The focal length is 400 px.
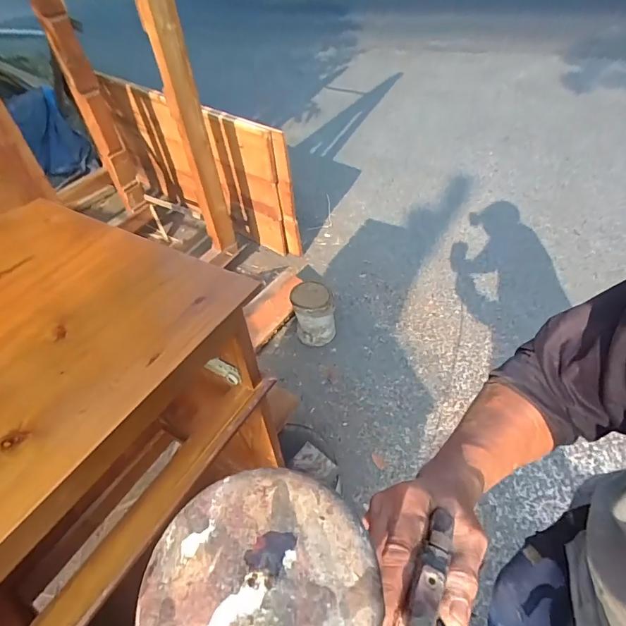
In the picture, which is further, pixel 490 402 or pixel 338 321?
pixel 338 321

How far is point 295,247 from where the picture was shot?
2.341 m

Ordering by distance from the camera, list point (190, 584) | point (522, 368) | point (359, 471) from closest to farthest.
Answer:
point (190, 584) < point (522, 368) < point (359, 471)

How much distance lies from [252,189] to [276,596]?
7.297ft

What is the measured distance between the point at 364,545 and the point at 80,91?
278.7cm

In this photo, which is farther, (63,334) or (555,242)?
(555,242)

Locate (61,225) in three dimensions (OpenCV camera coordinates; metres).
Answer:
(-0.357, -0.125, 0.571)

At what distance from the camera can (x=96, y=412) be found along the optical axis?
0.340 meters

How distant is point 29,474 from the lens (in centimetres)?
30.4

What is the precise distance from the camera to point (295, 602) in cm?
12.3

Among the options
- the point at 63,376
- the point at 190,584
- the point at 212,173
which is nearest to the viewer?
the point at 190,584

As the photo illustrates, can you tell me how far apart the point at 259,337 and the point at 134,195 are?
4.758ft

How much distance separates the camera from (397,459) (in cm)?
141.8

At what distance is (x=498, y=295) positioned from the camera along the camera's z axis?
1975 millimetres

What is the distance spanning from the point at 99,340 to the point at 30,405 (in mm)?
82

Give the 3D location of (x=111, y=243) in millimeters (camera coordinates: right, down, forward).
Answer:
(-254, -87, 505)

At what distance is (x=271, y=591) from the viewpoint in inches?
4.89

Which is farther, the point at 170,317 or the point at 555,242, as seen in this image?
the point at 555,242

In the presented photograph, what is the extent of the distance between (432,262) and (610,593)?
6.334 feet

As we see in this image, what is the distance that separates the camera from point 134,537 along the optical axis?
0.430m

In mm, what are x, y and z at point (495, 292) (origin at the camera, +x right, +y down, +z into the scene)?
(899, -99, 1984)

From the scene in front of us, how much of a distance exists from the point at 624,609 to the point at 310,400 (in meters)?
1.321

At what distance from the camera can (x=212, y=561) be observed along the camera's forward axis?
0.435ft
